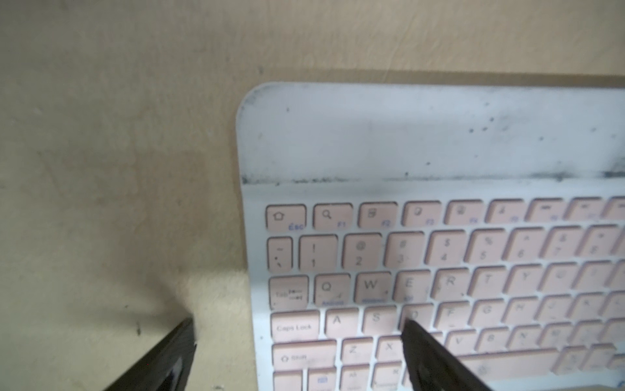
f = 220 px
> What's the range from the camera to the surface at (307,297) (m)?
It's roughly 0.088 m from the lens.
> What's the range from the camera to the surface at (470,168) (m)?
It's roughly 0.076 m from the lens.
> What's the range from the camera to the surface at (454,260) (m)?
It's roughly 0.089 m from the lens.
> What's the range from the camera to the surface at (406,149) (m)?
It's roughly 0.072 m from the lens.
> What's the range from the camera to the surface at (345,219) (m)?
It's roughly 0.077 m from the lens.
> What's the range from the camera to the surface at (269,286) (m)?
It's roughly 0.085 m from the lens.
